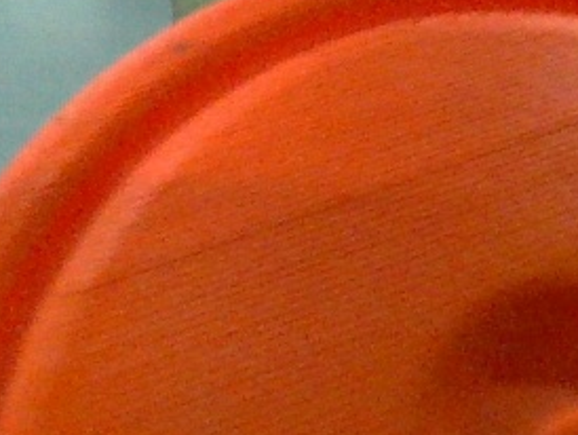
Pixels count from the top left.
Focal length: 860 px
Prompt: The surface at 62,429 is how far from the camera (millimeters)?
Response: 77 millimeters

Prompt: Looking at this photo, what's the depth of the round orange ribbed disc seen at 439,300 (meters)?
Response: 0.081 meters

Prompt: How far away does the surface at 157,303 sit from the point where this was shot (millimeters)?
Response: 80 millimeters

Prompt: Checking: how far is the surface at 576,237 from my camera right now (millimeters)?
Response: 83 millimeters

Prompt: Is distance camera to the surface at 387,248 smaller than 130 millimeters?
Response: yes

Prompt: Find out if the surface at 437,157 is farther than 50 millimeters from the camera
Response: yes

